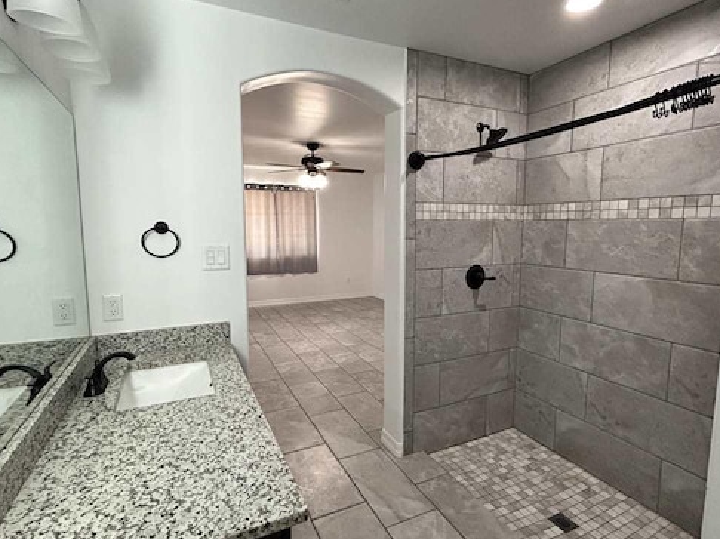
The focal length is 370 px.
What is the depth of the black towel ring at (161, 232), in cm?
163.2
